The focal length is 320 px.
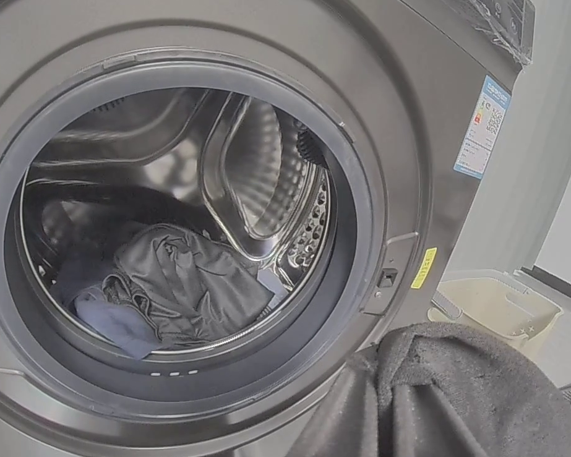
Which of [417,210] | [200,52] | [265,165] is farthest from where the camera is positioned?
[265,165]

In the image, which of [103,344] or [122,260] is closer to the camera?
[103,344]

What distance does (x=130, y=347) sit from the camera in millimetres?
331

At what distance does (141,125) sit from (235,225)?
0.736ft

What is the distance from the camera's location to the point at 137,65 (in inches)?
6.83

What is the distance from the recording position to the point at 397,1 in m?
0.20

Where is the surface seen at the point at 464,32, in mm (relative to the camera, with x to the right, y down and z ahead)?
(159, -183, 231)

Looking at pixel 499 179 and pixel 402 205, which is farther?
pixel 499 179

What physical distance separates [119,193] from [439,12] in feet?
1.58

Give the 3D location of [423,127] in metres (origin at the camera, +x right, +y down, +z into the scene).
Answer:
(0.125, -0.093, 0.268)

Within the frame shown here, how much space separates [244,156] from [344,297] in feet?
1.01

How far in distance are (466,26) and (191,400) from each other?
17.79 inches

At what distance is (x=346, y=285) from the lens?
0.33 meters

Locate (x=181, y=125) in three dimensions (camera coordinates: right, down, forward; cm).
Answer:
(-15.6, -14.3, 46.0)

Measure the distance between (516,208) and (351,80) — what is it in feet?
5.67

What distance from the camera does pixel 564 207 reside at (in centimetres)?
176.3

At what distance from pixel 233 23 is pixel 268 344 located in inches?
12.96

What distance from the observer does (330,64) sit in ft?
0.72

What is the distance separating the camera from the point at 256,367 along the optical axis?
359 mm

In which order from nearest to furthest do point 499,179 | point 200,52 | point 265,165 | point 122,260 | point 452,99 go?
point 200,52 < point 452,99 < point 122,260 < point 265,165 < point 499,179

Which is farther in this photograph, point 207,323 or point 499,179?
point 499,179

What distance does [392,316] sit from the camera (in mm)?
372

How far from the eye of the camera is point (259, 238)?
0.62 m
